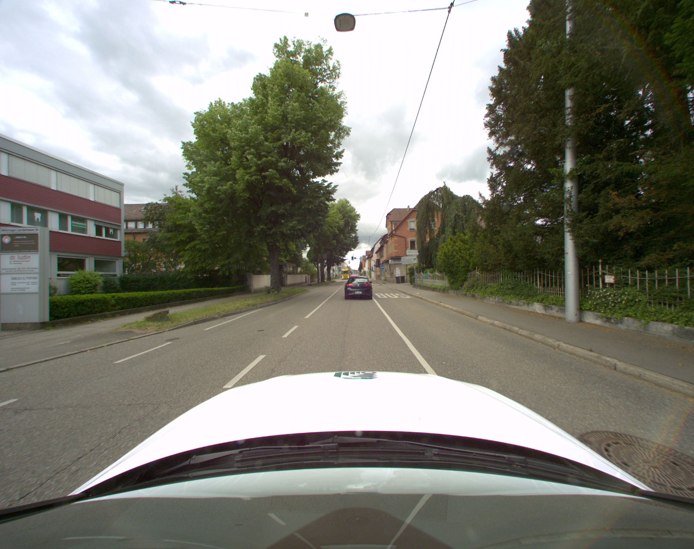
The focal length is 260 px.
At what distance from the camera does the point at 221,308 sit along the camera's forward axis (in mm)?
11702

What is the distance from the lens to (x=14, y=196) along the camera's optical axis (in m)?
16.7

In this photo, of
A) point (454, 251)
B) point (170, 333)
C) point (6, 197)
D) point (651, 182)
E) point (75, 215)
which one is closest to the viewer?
point (651, 182)

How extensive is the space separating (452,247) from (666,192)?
10257 millimetres

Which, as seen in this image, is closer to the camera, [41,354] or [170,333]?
[41,354]

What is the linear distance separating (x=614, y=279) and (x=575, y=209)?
197cm

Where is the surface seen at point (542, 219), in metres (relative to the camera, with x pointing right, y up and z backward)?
(6.49, 1.79, -8.85)

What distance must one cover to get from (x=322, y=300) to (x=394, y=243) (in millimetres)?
25735

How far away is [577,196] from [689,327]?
348cm

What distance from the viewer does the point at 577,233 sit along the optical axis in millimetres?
6787

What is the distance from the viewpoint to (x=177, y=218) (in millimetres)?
20237

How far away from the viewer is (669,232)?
5.94 m

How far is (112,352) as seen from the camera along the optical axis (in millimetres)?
6193

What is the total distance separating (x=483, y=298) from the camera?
12517 mm

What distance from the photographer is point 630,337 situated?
17.2 feet

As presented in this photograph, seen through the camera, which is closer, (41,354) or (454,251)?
(41,354)

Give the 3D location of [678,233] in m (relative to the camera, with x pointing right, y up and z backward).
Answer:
(7.37, 0.88, -5.86)

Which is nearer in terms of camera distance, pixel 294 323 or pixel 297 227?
pixel 294 323

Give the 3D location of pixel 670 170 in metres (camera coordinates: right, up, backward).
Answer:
(5.62, 1.78, -4.59)

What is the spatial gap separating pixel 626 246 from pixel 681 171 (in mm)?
2772

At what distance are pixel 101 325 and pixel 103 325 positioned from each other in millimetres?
344

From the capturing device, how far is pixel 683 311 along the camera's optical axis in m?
4.90

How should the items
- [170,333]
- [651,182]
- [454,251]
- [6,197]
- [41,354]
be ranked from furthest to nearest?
[6,197] > [454,251] > [170,333] > [41,354] > [651,182]
